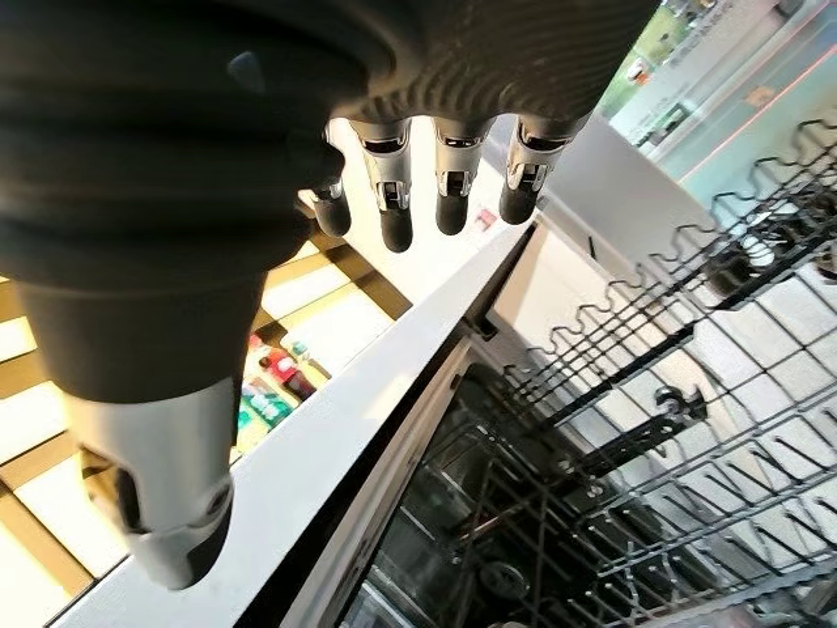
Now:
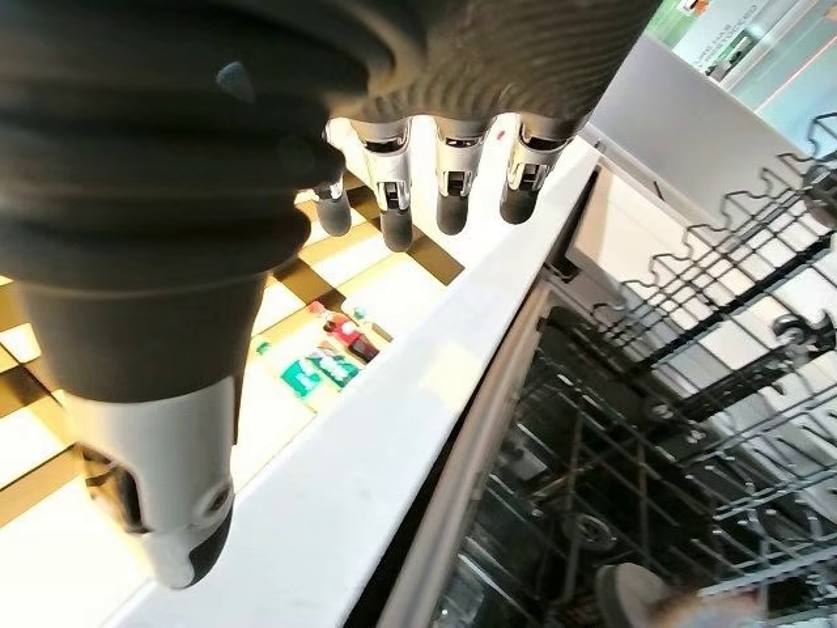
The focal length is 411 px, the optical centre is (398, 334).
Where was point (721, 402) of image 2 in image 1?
[614, 461]
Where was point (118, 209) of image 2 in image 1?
on the gripper
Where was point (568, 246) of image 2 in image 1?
[491, 304]
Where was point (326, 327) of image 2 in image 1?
[261, 363]
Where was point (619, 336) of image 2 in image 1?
[526, 396]
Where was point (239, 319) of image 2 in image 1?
on the gripper
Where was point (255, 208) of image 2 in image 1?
on the gripper
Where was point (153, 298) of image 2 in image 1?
on the gripper
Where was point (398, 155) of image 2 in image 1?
on the gripper
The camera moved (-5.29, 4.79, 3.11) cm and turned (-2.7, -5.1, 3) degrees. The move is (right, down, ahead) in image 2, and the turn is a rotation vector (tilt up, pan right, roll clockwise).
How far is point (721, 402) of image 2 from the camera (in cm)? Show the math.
In image 1: (614, 461)
Lens distortion: small
Without the rotation = (614, 461) rotated by (2.7, 5.1, -3) degrees = (666, 433)
Parallax in x = 666 - 721 = -55 px
Pixels from centre = 666 - 398 = 268 px
Depth = (focal length * move right - pixels from centre * move ahead) / parallax = (411 * (-5.29) - 268 * 3.11) / (-55) = (-2174.19 - 833.48) / (-55) = -3007.67 / (-55) = 54.7 cm
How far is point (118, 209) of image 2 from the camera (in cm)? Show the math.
In image 1: it moves with the camera, so can't triangulate
Depth: about 5.1 cm
